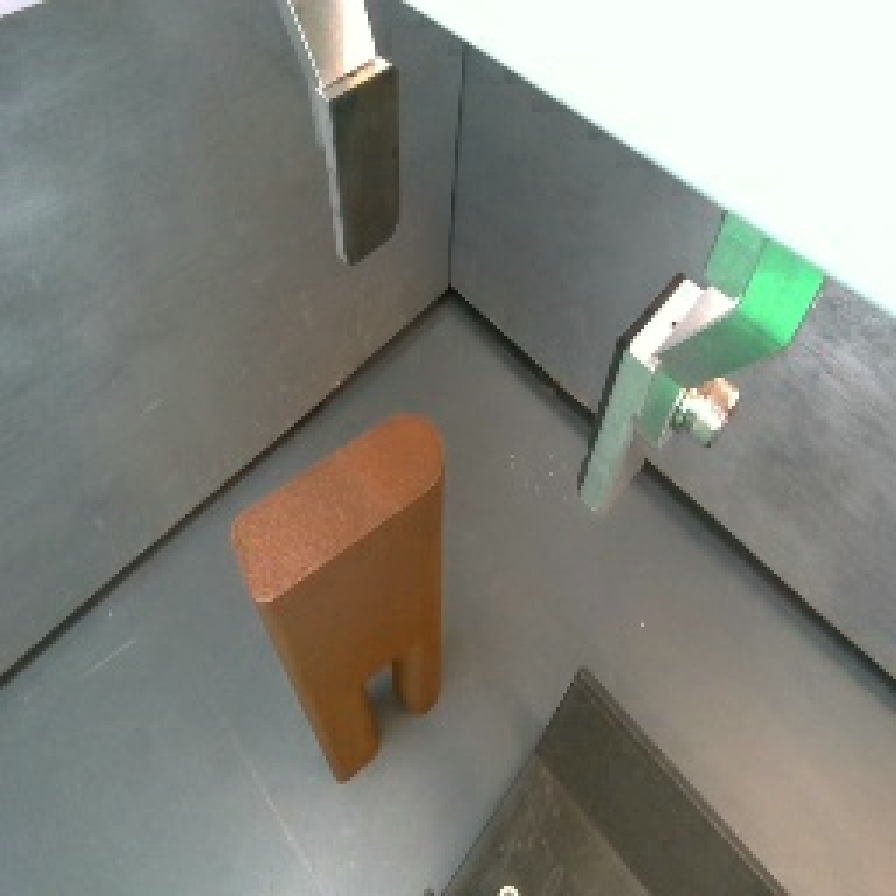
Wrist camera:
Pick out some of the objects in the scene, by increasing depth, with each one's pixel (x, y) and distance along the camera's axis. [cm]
brown wooden block: [341, 565], 15.8 cm
black metal tray: [596, 810], 24.7 cm

